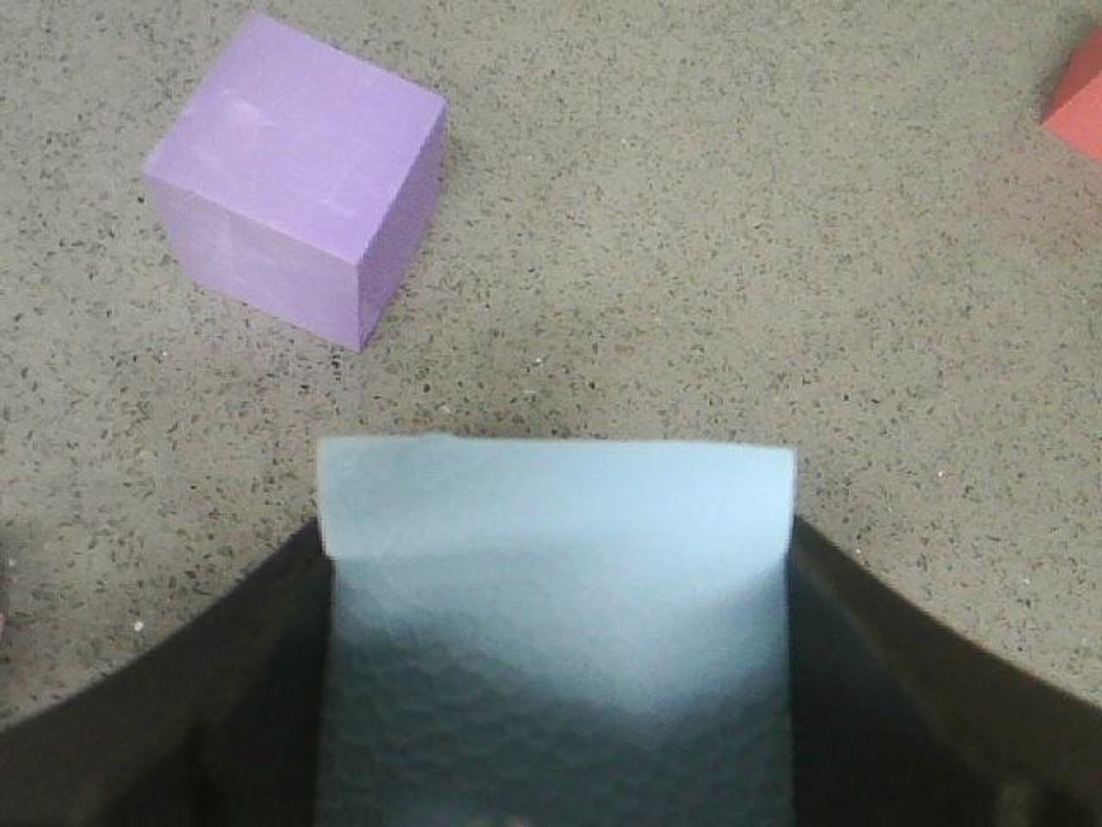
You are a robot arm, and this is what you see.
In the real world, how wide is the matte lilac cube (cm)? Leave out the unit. 7.8
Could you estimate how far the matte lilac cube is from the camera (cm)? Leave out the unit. 22.1
